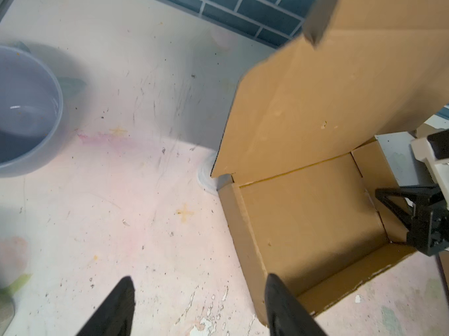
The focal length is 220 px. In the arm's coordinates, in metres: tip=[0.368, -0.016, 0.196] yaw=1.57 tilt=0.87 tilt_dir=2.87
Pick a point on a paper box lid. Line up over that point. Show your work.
Paper box lid: at (392, 50)
Going straight down, the gripper lands at: (145, 261)
Gap right in the image ~ 0.158 m
Gap up in the image ~ 0.149 m
Image right, in the arm's axes = (cos(yaw), sin(yaw)) = (cos(1.57), sin(1.57)) = (0.001, 1.000)
Image up, in the arm's axes = (-sin(yaw), cos(yaw)) = (-1.000, 0.001)
Move = gap right * image right + gap up * image up = 0.158 * (0.001, 1.000) + 0.149 * (-1.000, 0.001) = (-0.149, 0.158) m
Target = tip + move = (0.368, -0.016) + (-0.149, 0.158) = (0.219, 0.142) m
Length of the move = sqrt((-0.149)**2 + 0.158**2) = 0.217 m
Lined up already (within 0.02 m)? 0.217 >= 0.02, so no
